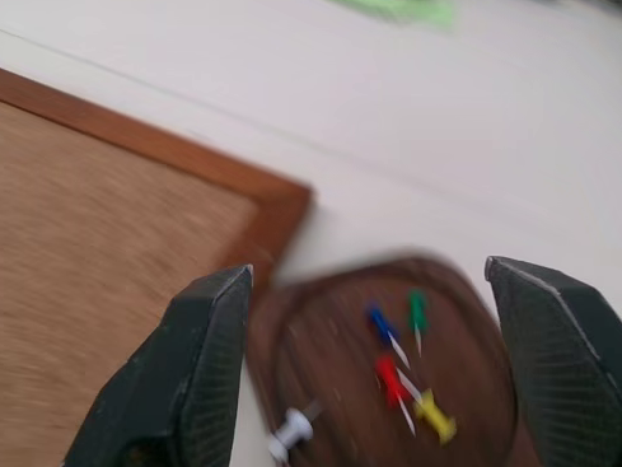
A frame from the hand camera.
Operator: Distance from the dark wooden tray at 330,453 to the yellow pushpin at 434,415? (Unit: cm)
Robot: 3.6 cm
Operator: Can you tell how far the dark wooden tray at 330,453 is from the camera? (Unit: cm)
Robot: 15.1 cm
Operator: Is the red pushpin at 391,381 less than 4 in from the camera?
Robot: no
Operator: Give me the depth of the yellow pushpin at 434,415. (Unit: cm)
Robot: 16.0 cm
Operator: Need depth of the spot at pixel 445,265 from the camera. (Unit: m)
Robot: 0.201 m
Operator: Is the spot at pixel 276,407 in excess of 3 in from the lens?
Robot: yes
